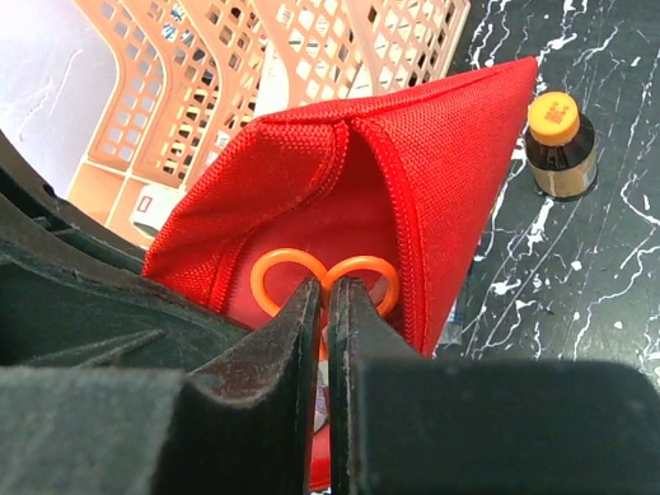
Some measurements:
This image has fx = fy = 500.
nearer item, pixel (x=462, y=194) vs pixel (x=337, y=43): pixel (x=462, y=194)
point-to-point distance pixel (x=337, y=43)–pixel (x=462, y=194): 0.336m
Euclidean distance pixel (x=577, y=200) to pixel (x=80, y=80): 0.527m
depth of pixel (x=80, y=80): 0.563m
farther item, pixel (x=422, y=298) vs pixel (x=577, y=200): pixel (x=577, y=200)
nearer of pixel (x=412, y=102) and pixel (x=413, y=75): pixel (x=412, y=102)
